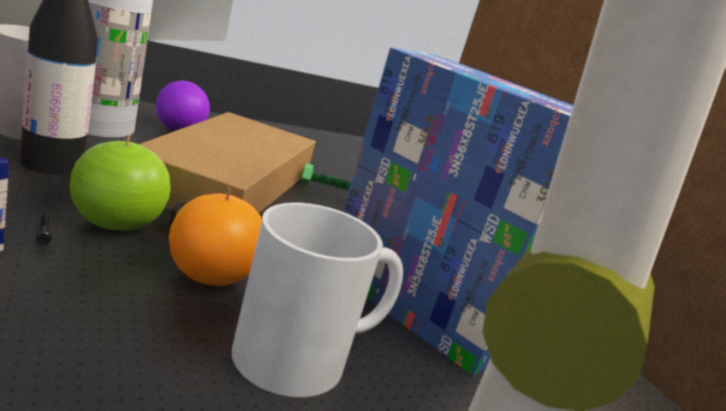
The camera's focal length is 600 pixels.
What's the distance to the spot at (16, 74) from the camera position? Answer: Approx. 24.7 inches
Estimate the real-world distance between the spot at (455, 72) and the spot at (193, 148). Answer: Approx. 12.4 inches
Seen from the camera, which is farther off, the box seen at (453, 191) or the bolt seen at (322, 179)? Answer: The bolt
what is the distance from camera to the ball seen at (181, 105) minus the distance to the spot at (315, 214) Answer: Approx. 13.9 inches
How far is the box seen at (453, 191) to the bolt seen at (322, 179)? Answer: Approx. 12.7 inches
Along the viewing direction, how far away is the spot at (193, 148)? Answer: Approx. 25.4 inches
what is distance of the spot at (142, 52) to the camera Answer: Approx. 28.9 inches
